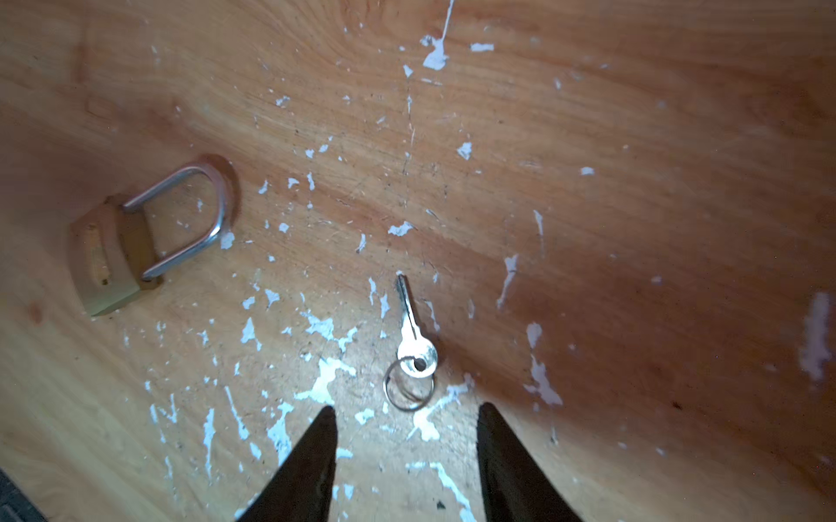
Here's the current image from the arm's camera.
**Question:** Which is closer to the hand's fingertips, the small key located at (x=416, y=346) or the brass padlock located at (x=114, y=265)? Answer in JSON.
**Answer:** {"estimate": "small key"}

